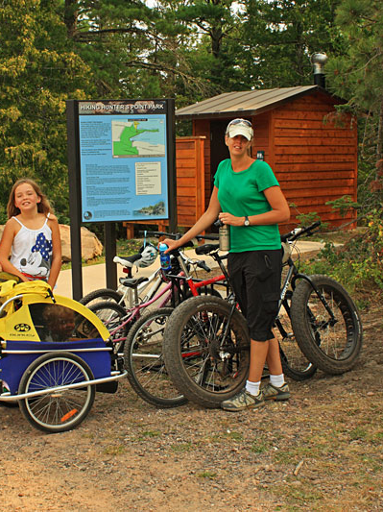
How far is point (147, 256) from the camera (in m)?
5.672
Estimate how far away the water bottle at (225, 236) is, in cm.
496.5
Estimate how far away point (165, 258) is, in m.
5.512
